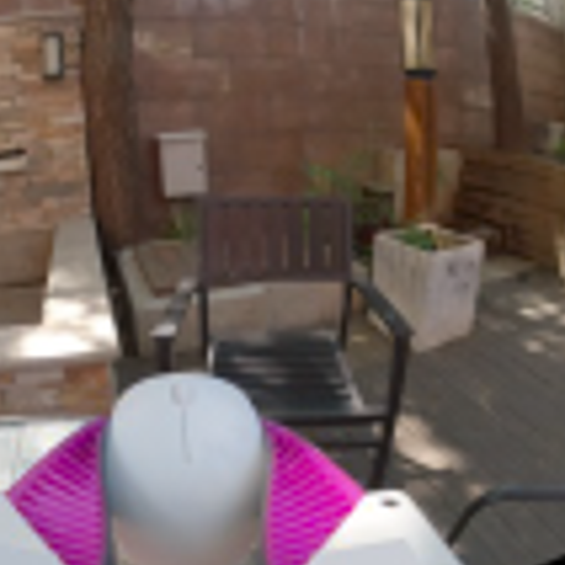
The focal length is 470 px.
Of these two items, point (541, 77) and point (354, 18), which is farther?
point (541, 77)

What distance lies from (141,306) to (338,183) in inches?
86.28

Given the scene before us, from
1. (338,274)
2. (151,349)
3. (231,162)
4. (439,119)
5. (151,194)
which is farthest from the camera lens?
(439,119)

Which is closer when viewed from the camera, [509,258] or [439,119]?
[509,258]

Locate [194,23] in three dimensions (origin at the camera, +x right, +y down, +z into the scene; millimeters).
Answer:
(-561, -1869, 2968)

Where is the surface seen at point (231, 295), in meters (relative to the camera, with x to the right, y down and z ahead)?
(-0.248, 0.067, 2.321)

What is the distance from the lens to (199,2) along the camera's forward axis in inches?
115.33

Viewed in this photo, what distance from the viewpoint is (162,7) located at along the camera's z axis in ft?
9.299

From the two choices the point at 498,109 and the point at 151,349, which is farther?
the point at 498,109

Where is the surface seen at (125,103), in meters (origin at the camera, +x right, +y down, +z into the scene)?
(-0.964, -1.140, 2.688)

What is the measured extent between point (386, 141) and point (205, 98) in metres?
1.671

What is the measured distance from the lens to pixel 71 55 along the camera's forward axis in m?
2.502

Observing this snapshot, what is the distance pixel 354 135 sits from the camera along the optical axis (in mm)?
3800

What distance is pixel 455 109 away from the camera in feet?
13.841

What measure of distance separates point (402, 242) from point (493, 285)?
129.2 centimetres

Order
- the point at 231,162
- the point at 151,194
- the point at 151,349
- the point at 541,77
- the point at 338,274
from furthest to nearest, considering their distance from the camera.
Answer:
1. the point at 541,77
2. the point at 231,162
3. the point at 151,194
4. the point at 151,349
5. the point at 338,274

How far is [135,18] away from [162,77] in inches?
18.94

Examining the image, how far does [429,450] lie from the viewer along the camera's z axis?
1.613m

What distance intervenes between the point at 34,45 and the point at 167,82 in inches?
39.18

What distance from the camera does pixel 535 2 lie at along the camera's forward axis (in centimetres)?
429.5

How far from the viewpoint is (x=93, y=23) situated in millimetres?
2400

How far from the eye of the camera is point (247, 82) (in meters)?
3.285

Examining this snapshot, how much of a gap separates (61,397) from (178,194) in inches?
84.18
